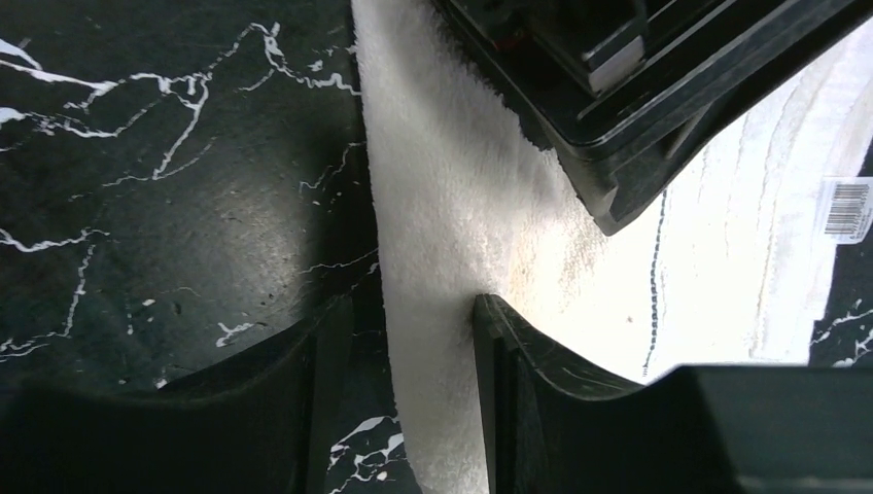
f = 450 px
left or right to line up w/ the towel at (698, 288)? right
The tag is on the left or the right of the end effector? right
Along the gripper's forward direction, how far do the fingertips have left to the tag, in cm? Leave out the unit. 5.0
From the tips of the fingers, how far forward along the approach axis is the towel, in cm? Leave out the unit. 2.6
